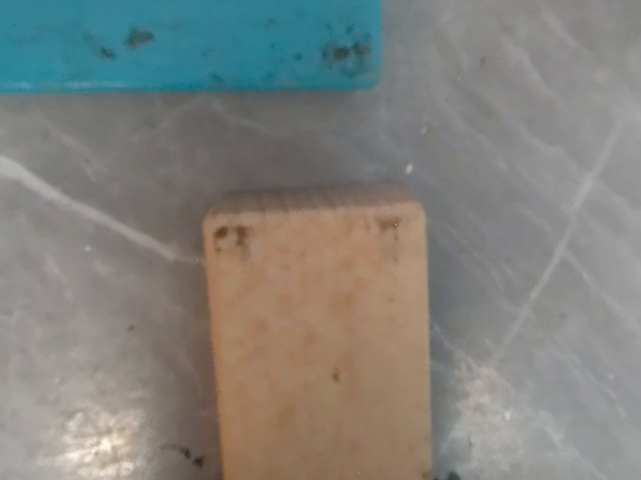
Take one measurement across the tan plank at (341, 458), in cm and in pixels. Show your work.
True size ≈ 2.9 cm
Endpoints: (224, 464), (431, 455)
Size in the image = sqrt((431 - 224)^2 + (464 - 455)^2) = 207 px
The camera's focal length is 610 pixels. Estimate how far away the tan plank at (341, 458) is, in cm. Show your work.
Distance from the camera = focal length * true size / size in the image = 610 * 2.9 / 207 = 8.5 cm
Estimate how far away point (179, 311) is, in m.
0.095
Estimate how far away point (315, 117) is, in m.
0.092
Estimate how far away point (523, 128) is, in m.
0.094
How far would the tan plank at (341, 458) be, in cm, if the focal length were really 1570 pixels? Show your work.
Distance from the camera = focal length * true size / size in the image = 1570 * 2.9 / 207 = 22.0 cm
